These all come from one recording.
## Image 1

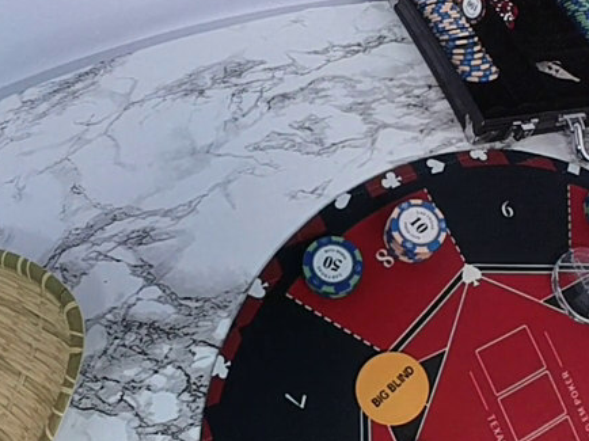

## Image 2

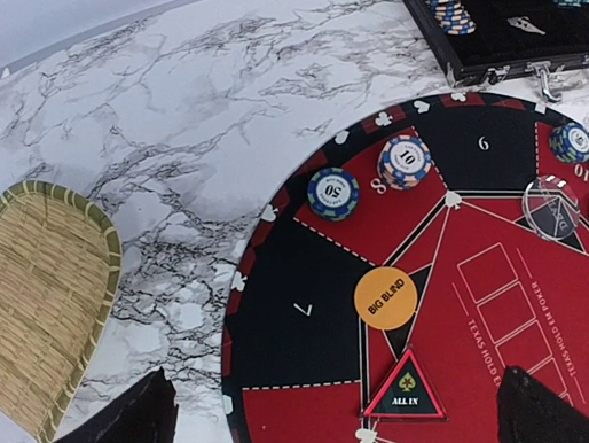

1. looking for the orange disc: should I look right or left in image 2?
right
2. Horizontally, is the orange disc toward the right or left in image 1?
right
